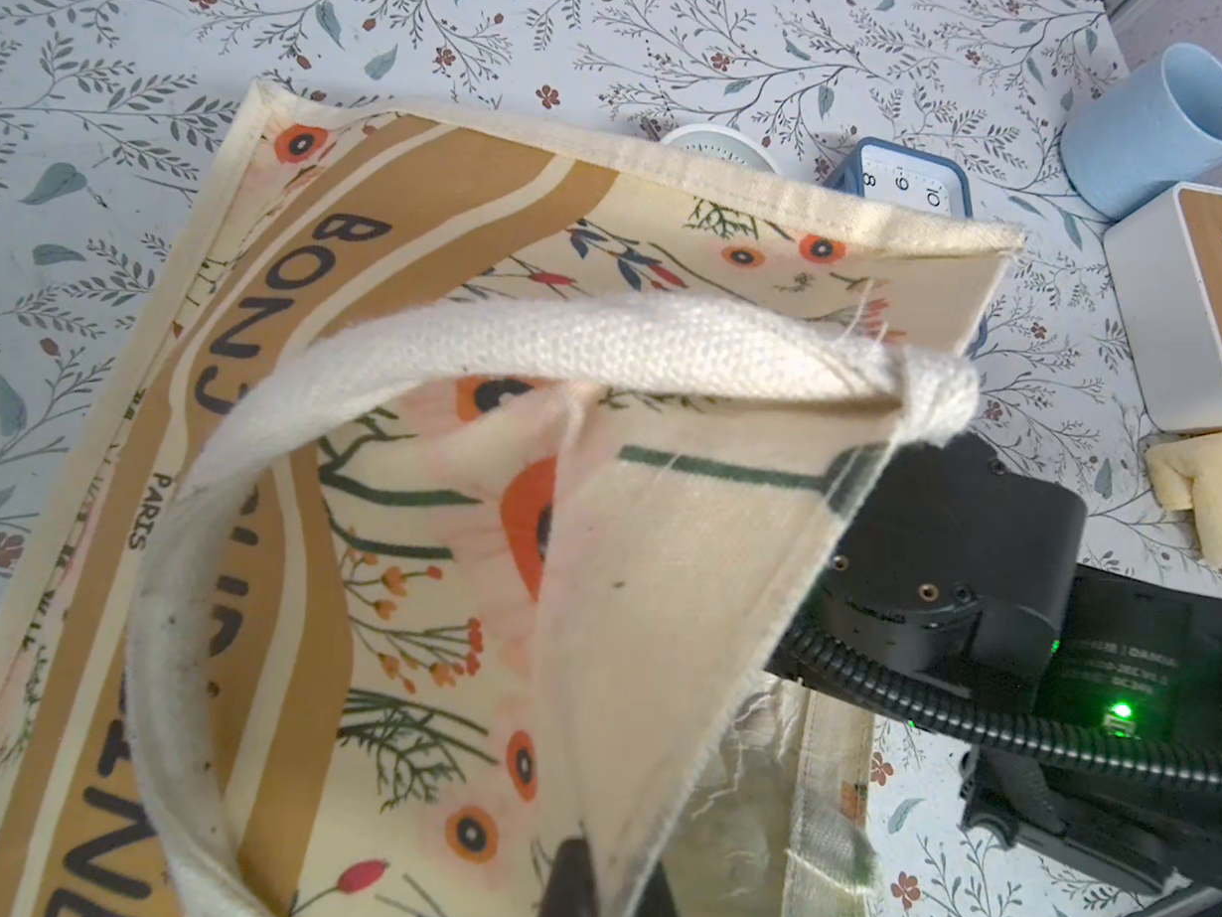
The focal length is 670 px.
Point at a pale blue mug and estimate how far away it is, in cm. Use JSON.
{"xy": [1142, 140], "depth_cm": 52.9}
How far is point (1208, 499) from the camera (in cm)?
49.2
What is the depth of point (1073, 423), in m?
0.497
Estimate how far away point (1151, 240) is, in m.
0.530
